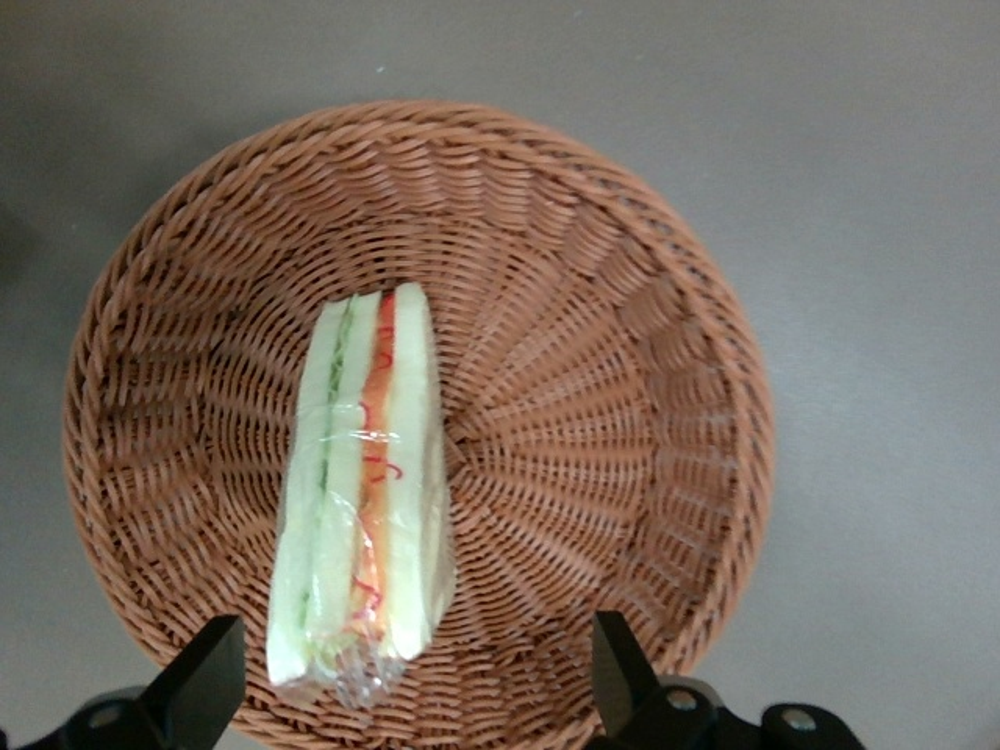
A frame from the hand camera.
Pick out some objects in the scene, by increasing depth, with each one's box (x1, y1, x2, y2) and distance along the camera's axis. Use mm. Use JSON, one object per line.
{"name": "wrapped sandwich", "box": [267, 284, 455, 705], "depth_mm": 189}
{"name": "brown wicker basket", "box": [64, 102, 772, 750], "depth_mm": 280}

